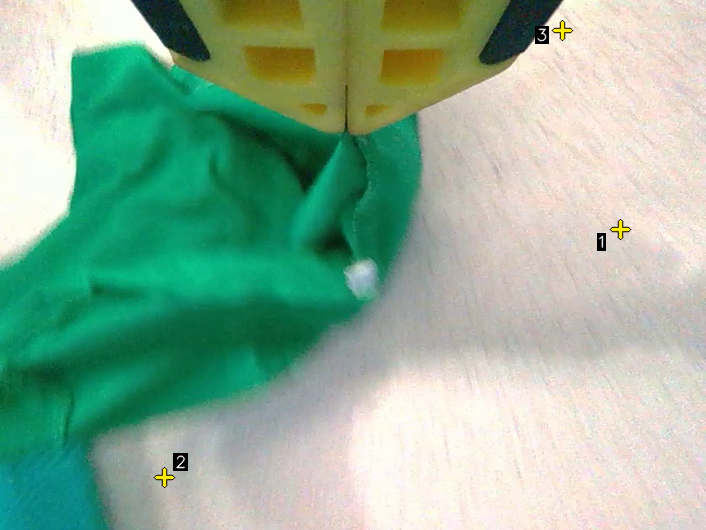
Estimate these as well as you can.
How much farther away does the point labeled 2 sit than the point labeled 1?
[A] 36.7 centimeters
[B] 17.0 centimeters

B

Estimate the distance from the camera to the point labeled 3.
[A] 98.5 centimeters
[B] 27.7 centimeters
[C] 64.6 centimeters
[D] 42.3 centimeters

B

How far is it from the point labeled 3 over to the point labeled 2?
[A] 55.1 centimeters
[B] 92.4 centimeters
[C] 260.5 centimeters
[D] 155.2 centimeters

A

